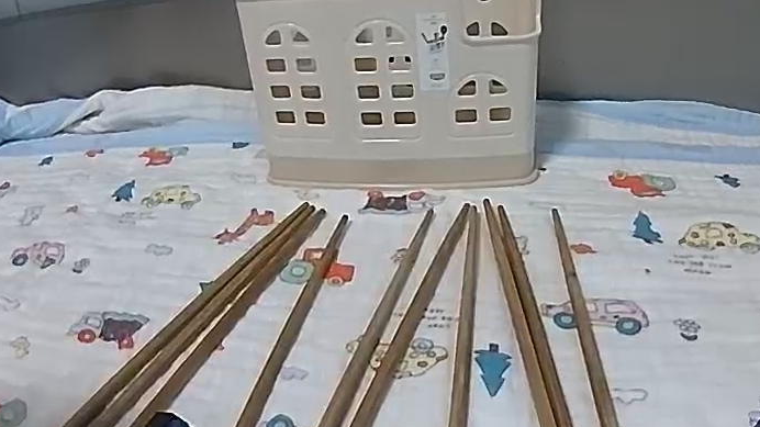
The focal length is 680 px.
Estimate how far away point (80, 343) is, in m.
0.341
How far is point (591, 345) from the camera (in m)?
0.332
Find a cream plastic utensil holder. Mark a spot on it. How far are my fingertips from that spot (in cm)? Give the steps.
Where the fingertips would meet: at (471, 414), depth ≈ 12.9 cm
Cream plastic utensil holder: at (391, 74), depth ≈ 41.7 cm
Forward = object depth - fingertip depth = 41.7 - 12.9 = 28.8 cm
Right of the fingertips ≈ -4.8 cm
Down from the fingertips ≈ -13.4 cm
Distance = √(forward² + right² + down²) = √(28.8² + (-4.8)² + (-13.4)²) = 32.1 cm
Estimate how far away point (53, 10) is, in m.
0.552
